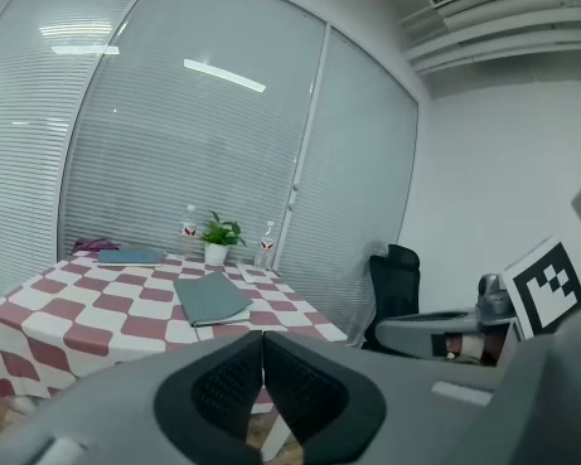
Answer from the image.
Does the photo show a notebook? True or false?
true
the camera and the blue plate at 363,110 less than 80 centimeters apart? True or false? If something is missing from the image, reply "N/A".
N/A
